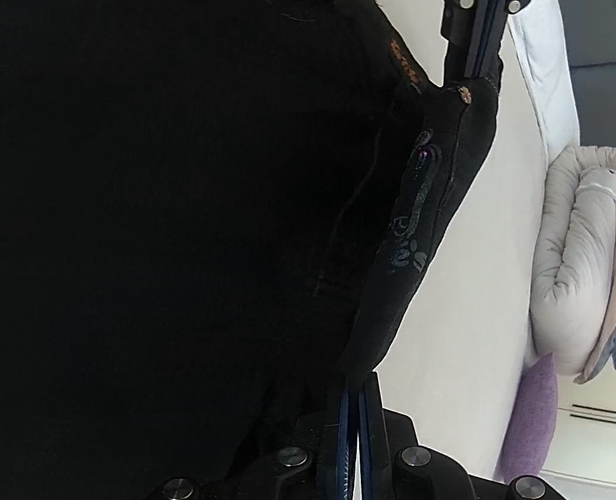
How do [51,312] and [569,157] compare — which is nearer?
[51,312]

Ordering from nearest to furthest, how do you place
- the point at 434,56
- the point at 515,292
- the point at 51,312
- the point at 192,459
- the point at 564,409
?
1. the point at 51,312
2. the point at 192,459
3. the point at 434,56
4. the point at 515,292
5. the point at 564,409

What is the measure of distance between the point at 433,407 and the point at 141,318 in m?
0.356

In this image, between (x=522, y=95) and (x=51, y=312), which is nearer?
(x=51, y=312)

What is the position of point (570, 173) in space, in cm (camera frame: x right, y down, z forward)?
(83.3, -27.6, 95.8)

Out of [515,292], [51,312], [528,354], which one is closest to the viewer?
[51,312]

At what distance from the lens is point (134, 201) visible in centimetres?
12.8

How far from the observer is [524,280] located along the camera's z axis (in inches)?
29.13

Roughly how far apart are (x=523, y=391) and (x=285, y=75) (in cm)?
96.2

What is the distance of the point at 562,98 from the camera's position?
0.966m

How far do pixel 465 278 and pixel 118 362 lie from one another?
40.7 centimetres

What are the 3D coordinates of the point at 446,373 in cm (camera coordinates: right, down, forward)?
(16.2, 14.4, 39.6)

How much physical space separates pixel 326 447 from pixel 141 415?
0.297ft

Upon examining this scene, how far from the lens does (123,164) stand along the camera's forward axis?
12.4 centimetres

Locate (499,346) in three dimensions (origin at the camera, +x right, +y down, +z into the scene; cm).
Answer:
(35.1, 17.3, 59.7)

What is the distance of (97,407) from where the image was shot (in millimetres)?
117

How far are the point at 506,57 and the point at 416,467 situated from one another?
785mm

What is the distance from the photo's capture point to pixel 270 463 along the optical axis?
0.074 m

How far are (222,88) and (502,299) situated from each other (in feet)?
1.987

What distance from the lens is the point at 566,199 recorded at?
90.1cm

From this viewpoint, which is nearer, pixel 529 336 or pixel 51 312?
pixel 51 312

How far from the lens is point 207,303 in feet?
0.492

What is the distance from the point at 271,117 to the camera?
0.166 meters
